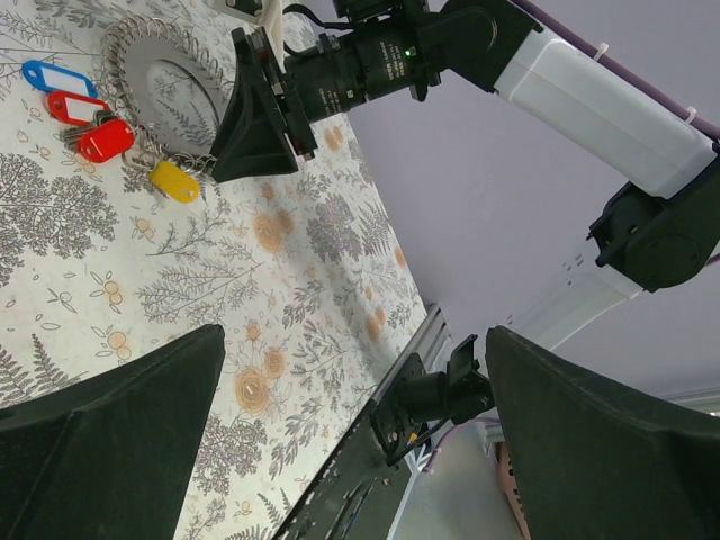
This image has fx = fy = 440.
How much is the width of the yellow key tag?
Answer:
about 23 millimetres
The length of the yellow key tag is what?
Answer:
about 39 millimetres
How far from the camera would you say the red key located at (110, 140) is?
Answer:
about 321 millimetres
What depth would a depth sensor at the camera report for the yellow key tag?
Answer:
about 355 millimetres
